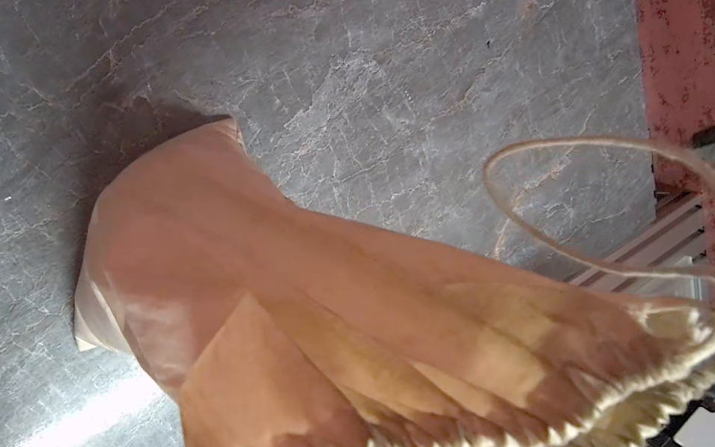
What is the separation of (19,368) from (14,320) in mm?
33

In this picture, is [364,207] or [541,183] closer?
[364,207]

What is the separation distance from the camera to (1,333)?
0.953 feet

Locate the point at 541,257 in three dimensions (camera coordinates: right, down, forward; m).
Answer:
(0.179, 0.036, 0.591)

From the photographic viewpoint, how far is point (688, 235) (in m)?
0.720

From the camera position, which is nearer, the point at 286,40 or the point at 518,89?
the point at 286,40

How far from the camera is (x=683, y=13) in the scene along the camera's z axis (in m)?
0.667

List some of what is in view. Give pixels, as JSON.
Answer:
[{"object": "cord", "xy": [582, 141]}]

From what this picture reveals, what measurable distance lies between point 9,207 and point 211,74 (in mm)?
168

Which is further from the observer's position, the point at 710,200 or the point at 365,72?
the point at 710,200

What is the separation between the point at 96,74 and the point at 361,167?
0.741ft

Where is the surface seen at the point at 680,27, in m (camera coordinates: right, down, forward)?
(0.328, -0.191, 0.674)

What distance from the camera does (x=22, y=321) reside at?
0.298 metres

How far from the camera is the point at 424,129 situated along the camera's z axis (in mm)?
485

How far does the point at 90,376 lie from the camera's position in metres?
0.328

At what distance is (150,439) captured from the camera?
358 mm

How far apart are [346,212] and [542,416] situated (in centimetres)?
32.9

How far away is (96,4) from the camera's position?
316 millimetres
